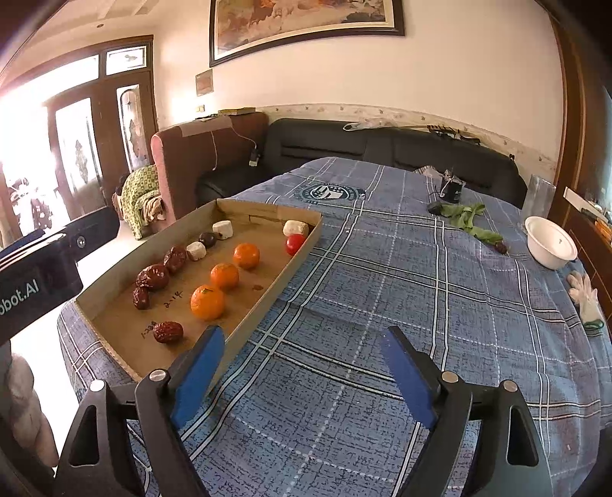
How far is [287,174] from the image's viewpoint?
1.971 feet

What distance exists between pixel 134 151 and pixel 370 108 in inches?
118.70

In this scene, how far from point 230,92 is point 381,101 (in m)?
1.472

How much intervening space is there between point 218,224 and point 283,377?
0.815 feet

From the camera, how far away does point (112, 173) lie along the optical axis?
2.167 m

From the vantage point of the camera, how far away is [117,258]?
1.653 m

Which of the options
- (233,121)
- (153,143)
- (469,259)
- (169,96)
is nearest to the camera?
(469,259)

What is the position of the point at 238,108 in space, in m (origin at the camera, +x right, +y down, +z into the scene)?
(-0.620, -1.511, 1.857)

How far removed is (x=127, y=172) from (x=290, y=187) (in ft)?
10.386

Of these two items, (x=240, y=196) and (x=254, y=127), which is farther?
(x=254, y=127)

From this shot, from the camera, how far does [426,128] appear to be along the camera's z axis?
3.811 ft

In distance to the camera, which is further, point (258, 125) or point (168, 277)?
point (258, 125)

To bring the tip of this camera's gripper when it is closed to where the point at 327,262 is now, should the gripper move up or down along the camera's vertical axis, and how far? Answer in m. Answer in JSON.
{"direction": "up", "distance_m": 0.038}

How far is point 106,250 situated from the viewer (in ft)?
5.809

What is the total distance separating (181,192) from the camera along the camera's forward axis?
4.561 feet

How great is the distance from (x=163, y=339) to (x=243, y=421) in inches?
4.05

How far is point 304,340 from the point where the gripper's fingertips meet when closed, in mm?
91

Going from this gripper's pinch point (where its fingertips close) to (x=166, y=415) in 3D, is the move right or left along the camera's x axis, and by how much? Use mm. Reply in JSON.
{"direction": "left", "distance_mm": 41}

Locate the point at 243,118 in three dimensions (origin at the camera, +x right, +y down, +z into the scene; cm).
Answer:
(-44.9, -111.9, 152.6)

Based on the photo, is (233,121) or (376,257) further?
(233,121)

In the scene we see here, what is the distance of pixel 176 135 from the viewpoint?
1.168 metres

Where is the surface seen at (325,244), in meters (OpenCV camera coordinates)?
(0.034, -0.027, 0.339)

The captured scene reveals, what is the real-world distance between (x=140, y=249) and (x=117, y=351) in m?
0.152

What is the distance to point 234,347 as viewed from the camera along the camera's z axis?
0.178m

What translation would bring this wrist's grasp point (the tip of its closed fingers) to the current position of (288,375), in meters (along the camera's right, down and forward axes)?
(-0.012, 0.058, 0.053)

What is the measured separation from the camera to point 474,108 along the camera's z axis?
93.8 cm

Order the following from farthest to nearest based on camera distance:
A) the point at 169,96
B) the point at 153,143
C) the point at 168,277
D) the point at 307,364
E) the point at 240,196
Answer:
1. the point at 169,96
2. the point at 153,143
3. the point at 240,196
4. the point at 168,277
5. the point at 307,364
